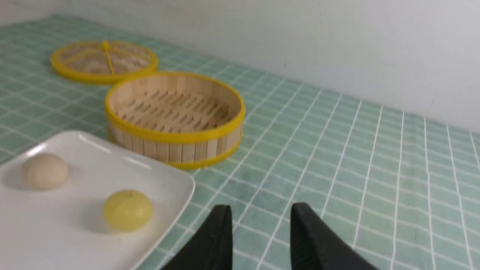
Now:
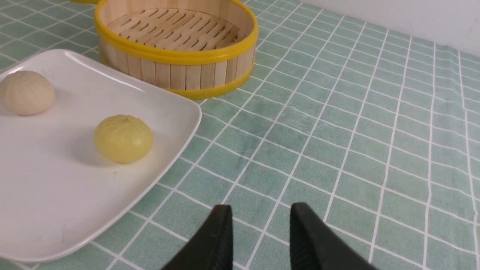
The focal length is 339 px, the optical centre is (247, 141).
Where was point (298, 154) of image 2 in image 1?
[279, 217]
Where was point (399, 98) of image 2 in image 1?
[370, 163]
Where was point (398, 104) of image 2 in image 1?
[368, 169]
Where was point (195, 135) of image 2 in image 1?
[189, 203]
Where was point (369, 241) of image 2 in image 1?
out of view
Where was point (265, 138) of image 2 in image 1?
[251, 203]
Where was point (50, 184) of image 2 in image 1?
[64, 252]
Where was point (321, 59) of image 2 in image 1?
[302, 129]
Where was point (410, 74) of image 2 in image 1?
[380, 141]
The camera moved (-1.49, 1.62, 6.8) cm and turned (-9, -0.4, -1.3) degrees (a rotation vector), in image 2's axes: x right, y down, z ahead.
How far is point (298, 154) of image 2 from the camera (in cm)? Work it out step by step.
In image 1: (279, 217)
Lens distortion: small
With the camera's turn undone = (279, 217) rotated by (9, 0.4, 1.3) degrees = (280, 163)
Disparity in x = 280 - 298 = -18 px
Pixels from centre = 280 - 247 = 33 px
Depth = (focal length * move right - pixels from centre * move ahead) / disparity = (339 * (-1.49) - 33 * 6.8) / (-18) = (-505.11 - 224.4) / (-18) = -729.51 / (-18) = 40.5 cm
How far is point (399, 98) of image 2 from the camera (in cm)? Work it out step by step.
In image 1: (370, 163)
Lens distortion: small
With the camera's turn undone = (370, 163) rotated by (9, 0.4, 1.3) degrees = (373, 112)
Disparity in x = 373 - 399 = -26 px
Pixels from centre = 373 - 247 = 126 px
Depth = (focal length * move right - pixels from centre * move ahead) / disparity = (339 * (-1.49) - 126 * 6.8) / (-26) = (-505.11 - 856.8) / (-26) = -1361.91 / (-26) = 52.4 cm
